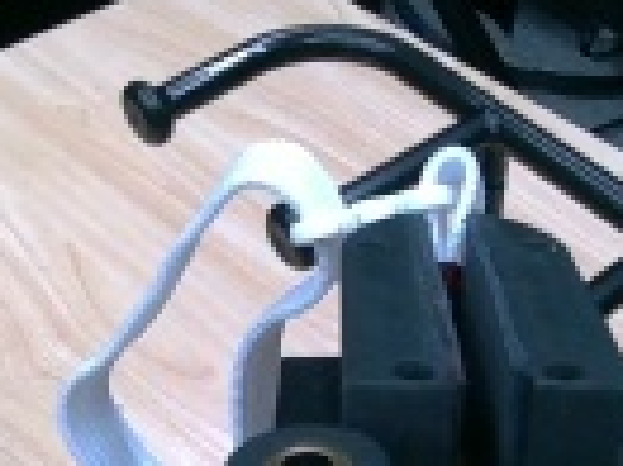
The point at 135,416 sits 38.2 cm from the camera.
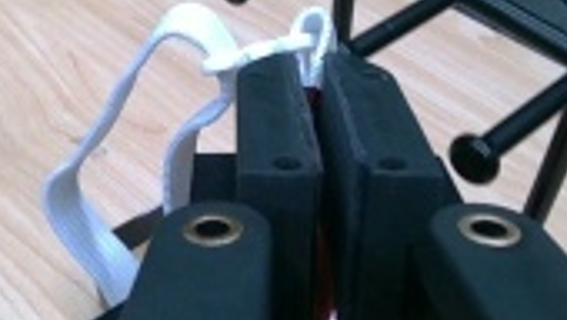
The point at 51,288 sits 35.0 cm from the camera.
